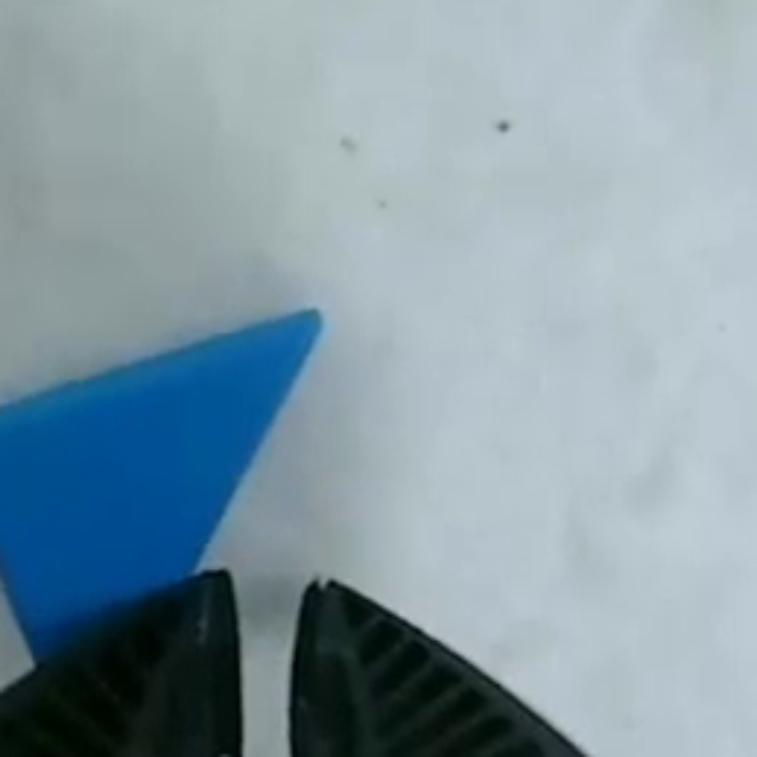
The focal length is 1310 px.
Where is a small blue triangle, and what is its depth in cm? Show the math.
Location: (124, 480)
Edges: (125, 366), (203, 552)
Apparent size = √((203 − 125)² + (552 − 366)²) = 202 px
Actual size ≈ 1.8 cm
Depth = focal length × actual size ÷ apparent size = 1310 × 1.8 ÷ 202 = 11.7 cm
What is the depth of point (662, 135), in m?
0.113
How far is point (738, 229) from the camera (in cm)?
11.5
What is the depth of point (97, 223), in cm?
11.6
